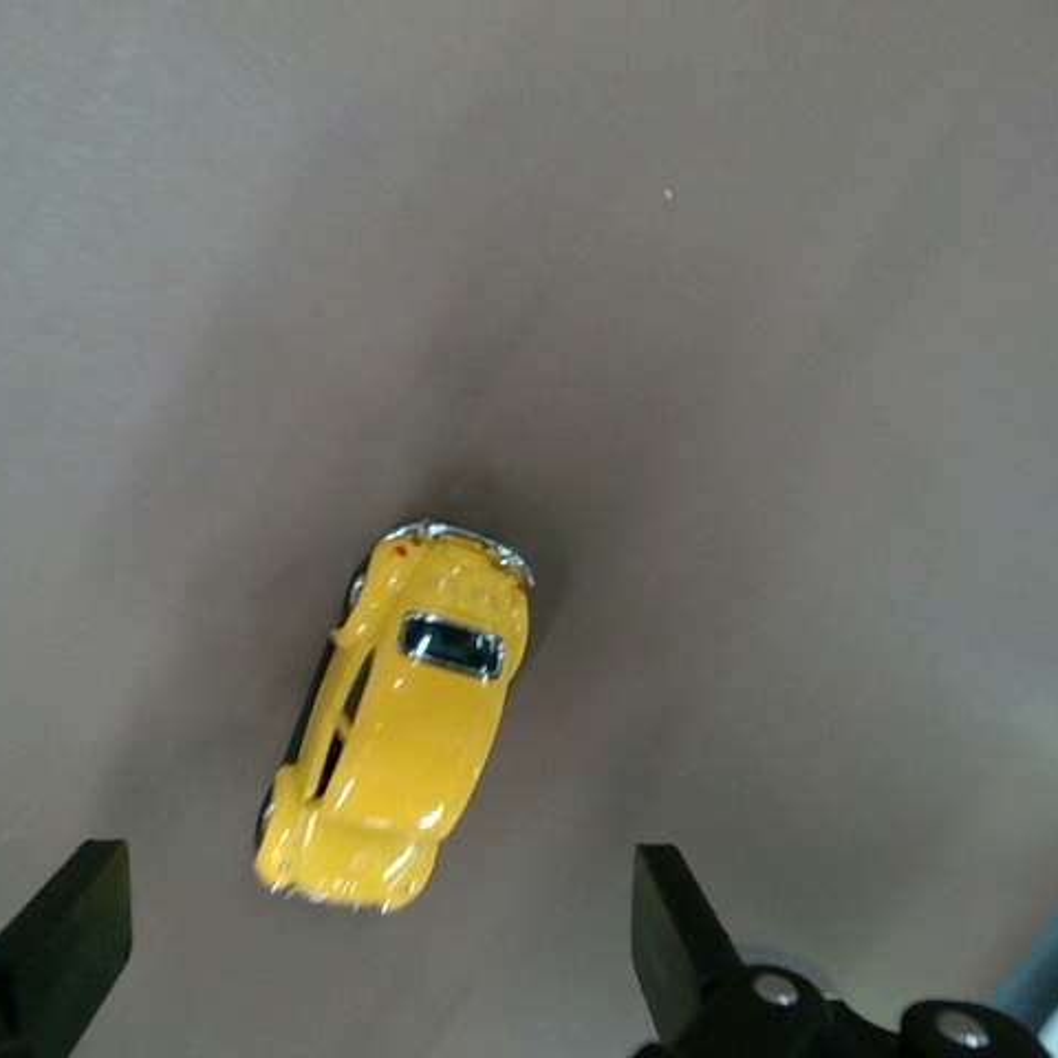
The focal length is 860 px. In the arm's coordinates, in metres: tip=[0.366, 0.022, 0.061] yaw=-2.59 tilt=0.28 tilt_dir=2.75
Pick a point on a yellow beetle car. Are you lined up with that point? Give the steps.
Yellow beetle car: at (395, 732)
Spot straight below the gripper: (367, 755)
Error right in the picture ≈ 0.006 m
Error up in the picture ≈ 0.004 m
Picture right, in the arm's axes = (cos(yaw), sin(yaw)) = (cos(-2.59), sin(-2.59)) = (-0.852, -0.524)
Picture up, in the arm's axes = (-sin(yaw), cos(yaw)) = (0.524, -0.852)
Move = error right × picture right + error up × picture up = 0.006 × (-0.852, -0.524) + 0.004 × (0.524, -0.852) = (-0.003, -0.007) m
Target = tip + move = (0.366, 0.022) + (-0.003, -0.007) = (0.363, 0.015) m
Distance to move = √((-0.003)² + (-0.007)²) = 0.008 m
Lined up (within 0.02 m)? 0.008 < 0.02, so yes
